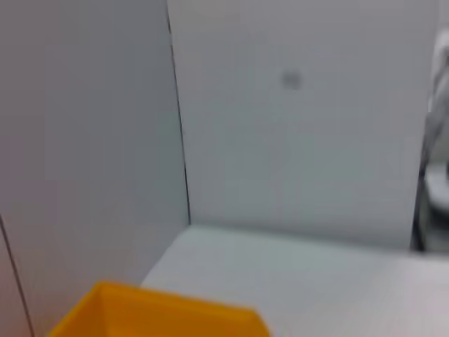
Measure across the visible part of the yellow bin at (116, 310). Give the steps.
True span ≈ 17.9 cm
Edge pixels: (72, 309), (250, 309)
Span in the image = 250 - 72 = 178 px
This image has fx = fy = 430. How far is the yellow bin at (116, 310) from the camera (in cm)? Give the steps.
Depth = focal length * true span / span in the image = 430 * 17.9 / 178 = 43.2 cm
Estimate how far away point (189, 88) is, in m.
0.73
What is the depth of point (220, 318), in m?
0.43
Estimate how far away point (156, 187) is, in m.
0.70
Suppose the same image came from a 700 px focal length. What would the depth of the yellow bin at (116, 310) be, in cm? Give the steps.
Depth = focal length * true span / span in the image = 700 * 17.9 / 178 = 70.4 cm
